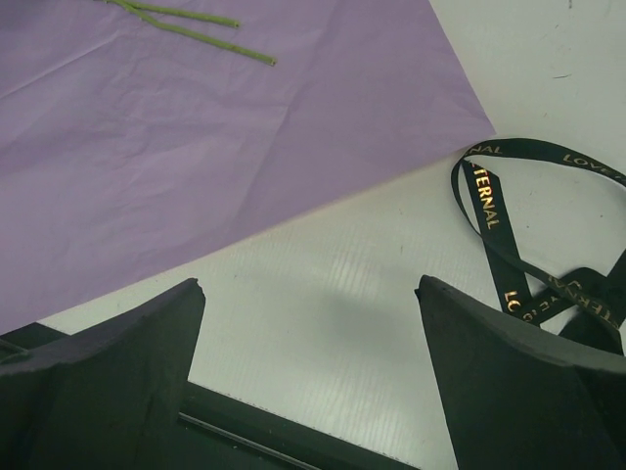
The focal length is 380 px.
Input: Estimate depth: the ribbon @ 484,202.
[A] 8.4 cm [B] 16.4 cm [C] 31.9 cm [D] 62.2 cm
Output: C
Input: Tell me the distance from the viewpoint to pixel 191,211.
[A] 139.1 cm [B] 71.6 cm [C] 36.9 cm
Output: C
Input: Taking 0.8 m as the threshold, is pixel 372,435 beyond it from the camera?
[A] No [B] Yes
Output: A
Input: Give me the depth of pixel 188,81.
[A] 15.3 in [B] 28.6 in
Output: A
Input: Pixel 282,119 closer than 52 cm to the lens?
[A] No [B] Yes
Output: B
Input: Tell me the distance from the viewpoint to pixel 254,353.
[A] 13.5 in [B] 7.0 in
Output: A
